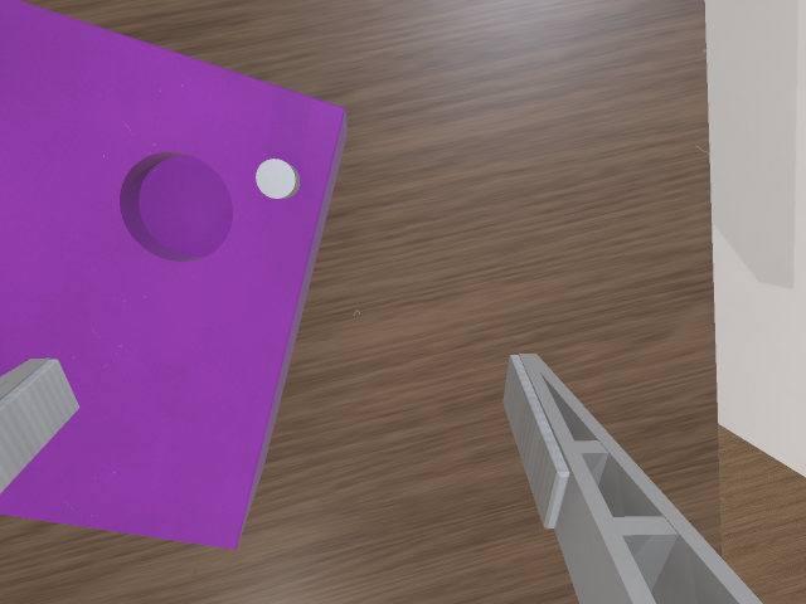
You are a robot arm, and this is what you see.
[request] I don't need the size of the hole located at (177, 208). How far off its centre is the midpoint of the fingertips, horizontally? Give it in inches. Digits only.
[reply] 2
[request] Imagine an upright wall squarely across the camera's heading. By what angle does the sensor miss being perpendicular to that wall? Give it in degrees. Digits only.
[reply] 15
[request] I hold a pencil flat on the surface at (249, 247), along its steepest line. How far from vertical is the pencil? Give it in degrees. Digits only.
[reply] 90
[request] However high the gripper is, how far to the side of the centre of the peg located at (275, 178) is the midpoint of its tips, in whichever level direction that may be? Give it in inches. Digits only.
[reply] 2
